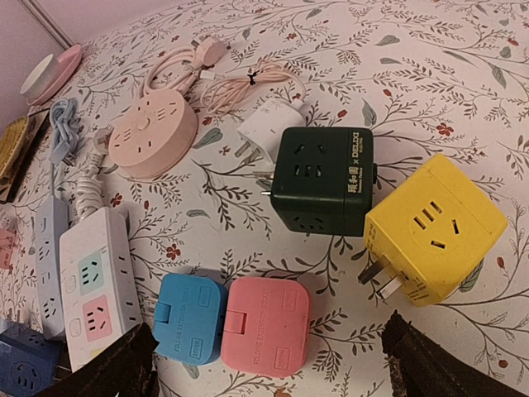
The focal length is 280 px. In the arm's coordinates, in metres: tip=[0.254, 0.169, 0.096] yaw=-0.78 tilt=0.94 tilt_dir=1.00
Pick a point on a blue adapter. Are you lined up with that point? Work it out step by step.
Blue adapter: at (190, 312)
Where the gripper would land if lowered vertically: (303, 335)
Error right in the image ≈ -0.078 m
Error up in the image ≈ 0.017 m
Image right, in the arm's axes = (cos(yaw), sin(yaw)) = (cos(-0.78), sin(-0.78)) = (0.711, -0.703)
Image up, in the arm's axes = (-sin(yaw), cos(yaw)) = (0.703, 0.711)
Move = error right × image right + error up × image up = -0.078 × (0.711, -0.703) + 0.017 × (0.703, 0.711) = (-0.044, 0.067) m
New position = tip + move = (0.254, 0.169) + (-0.044, 0.067) = (0.210, 0.236) m
Distance to move = √((-0.044)² + 0.067²) = 0.080 m
Lined up (within 0.02 m)? 0.080 ≥ 0.02, so no
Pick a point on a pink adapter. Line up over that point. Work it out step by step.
Pink adapter: at (265, 335)
Where the gripper would land if lowered vertically: (303, 335)
Error right in the image ≈ -0.023 m
Error up in the image ≈ 0.001 m
Image right, in the arm's axes = (cos(yaw), sin(yaw)) = (cos(-0.78), sin(-0.78)) = (0.711, -0.703)
Image up, in the arm's axes = (-sin(yaw), cos(yaw)) = (0.703, 0.711)
Move = error right × image right + error up × image up = -0.023 × (0.711, -0.703) + 0.001 × (0.703, 0.711) = (-0.016, 0.017) m
New position = tip + move = (0.254, 0.169) + (-0.016, 0.017) = (0.238, 0.186) m
Distance to move = √((-0.016)² + 0.017²) = 0.023 m
Lined up already (within 0.02 m)? 0.023 ≥ 0.02, so no
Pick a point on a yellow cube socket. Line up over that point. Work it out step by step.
Yellow cube socket: at (432, 231)
Where the gripper would land if lowered vertically: (303, 335)
Error right in the image ≈ 0.075 m
Error up in the image ≈ 0.042 m
Image right, in the arm's axes = (cos(yaw), sin(yaw)) = (cos(-0.78), sin(-0.78)) = (0.711, -0.703)
Image up, in the arm's axes = (-sin(yaw), cos(yaw)) = (0.703, 0.711)
Move = error right × image right + error up × image up = 0.075 × (0.711, -0.703) + 0.042 × (0.703, 0.711) = (0.083, -0.023) m
New position = tip + move = (0.254, 0.169) + (0.083, -0.023) = (0.337, 0.146) m
Distance to move = √(0.083² + (-0.023)²) = 0.086 m
Lined up already (within 0.02 m)? 0.086 ≥ 0.02, so no
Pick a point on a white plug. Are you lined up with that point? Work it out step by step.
White plug: at (261, 131)
Where the gripper would land if lowered vertically: (303, 335)
Error right in the image ≈ -0.019 m
Error up in the image ≈ 0.149 m
Image right, in the arm's axes = (cos(yaw), sin(yaw)) = (cos(-0.78), sin(-0.78)) = (0.711, -0.703)
Image up, in the arm's axes = (-sin(yaw), cos(yaw)) = (0.703, 0.711)
Move = error right × image right + error up × image up = -0.019 × (0.711, -0.703) + 0.149 × (0.703, 0.711) = (0.091, 0.119) m
New position = tip + move = (0.254, 0.169) + (0.091, 0.119) = (0.345, 0.288) m
Distance to move = √(0.091² + 0.119²) = 0.150 m
Lined up (within 0.02 m)? 0.150 ≥ 0.02, so no
